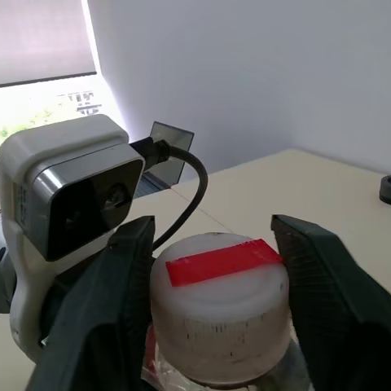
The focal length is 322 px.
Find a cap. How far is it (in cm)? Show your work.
Pixel: (219, 305)
Edge pixels: (152, 312), (288, 308)
Apparent size = √((288 - 152)² + (312 - 308)²) = 136 px
Real size ≈ 3.5 cm
Depth = focal length × real size / apparent size = 322 × 3.5 / 136 = 8.3 cm
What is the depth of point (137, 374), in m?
0.066
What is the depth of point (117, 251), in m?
0.073
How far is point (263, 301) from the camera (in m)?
0.078
